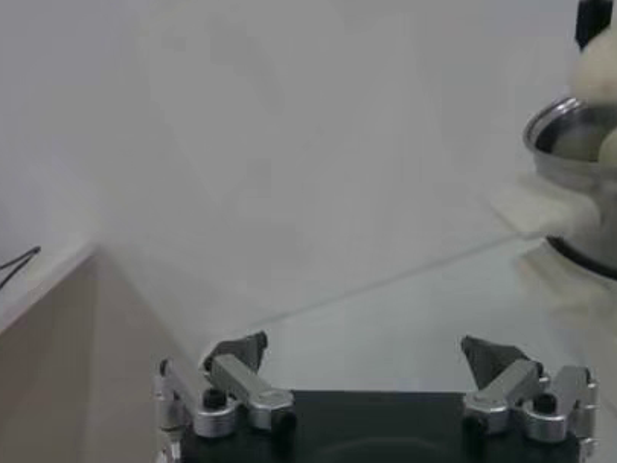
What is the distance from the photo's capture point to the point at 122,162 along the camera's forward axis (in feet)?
2.191

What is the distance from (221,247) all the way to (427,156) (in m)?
0.299

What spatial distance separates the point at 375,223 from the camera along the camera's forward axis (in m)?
0.663

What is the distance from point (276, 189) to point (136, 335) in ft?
1.005

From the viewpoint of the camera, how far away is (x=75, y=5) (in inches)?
24.07

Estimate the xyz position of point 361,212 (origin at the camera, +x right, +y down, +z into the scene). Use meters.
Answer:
(0.071, -0.025, 0.660)

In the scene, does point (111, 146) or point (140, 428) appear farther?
point (140, 428)

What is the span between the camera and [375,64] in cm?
59.9

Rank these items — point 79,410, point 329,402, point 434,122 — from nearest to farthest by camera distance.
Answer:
1. point 329,402
2. point 434,122
3. point 79,410

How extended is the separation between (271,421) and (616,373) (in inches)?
11.99

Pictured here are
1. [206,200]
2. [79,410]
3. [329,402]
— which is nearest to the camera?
[329,402]

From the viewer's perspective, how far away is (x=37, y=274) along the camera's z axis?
63.4 cm

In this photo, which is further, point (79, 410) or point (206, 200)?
point (79, 410)

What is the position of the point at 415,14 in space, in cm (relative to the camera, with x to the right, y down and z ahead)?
(12.5, -25.4, 57.8)

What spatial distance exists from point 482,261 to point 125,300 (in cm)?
49.7

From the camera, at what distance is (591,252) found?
308 mm

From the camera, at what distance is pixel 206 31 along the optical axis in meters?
0.605

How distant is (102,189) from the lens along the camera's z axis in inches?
26.88

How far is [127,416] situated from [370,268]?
449mm

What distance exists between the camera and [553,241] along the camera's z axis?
35.2cm

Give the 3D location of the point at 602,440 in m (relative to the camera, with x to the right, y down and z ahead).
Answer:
(0.219, 0.156, 0.358)

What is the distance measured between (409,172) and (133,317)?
441mm

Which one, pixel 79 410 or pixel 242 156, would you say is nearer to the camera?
pixel 242 156
